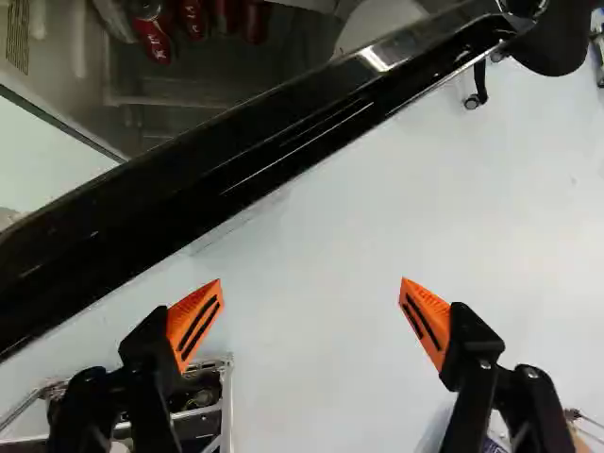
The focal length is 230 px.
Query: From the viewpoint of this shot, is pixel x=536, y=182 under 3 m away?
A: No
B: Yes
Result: B
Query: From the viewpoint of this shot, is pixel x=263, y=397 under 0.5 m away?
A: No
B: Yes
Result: A
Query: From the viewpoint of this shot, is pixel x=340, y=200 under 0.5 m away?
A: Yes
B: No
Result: B
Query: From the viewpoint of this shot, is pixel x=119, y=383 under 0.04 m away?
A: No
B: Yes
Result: A
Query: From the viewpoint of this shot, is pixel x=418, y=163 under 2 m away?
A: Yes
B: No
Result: A
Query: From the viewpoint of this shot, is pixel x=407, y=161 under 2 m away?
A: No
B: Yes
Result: B
